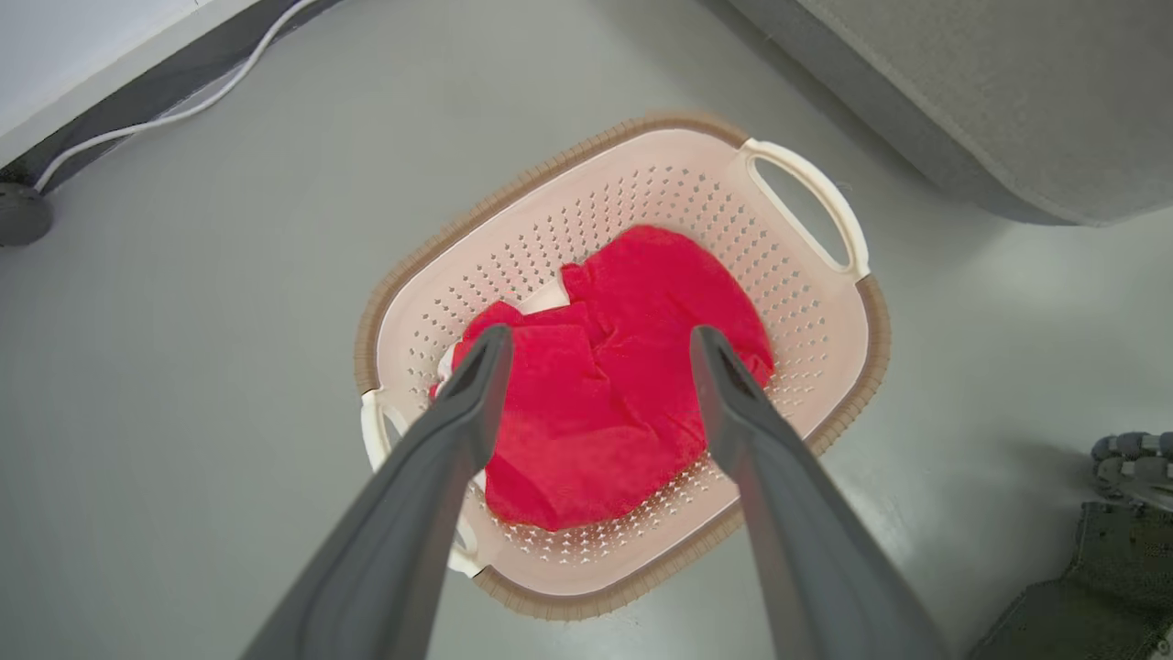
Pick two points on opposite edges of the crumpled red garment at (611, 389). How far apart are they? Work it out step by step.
Physical size ≈ 15.6 cm
Edge pixels: (566, 306), (665, 486)
Size in pixels = √((665 − 566)² + (486 − 306)²) = 205 px
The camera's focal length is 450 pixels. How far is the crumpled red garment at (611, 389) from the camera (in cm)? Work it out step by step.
Distance = focal length × physical size ÷ size in pixels = 450 × 15.6 ÷ 205 = 34.2 cm
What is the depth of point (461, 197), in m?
0.406
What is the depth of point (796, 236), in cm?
28.7
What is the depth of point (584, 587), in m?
0.220
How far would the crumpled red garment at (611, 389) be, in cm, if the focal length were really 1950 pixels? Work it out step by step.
Distance = focal length × physical size ÷ size in pixels = 1950 × 15.6 ÷ 205 = 148.4 cm
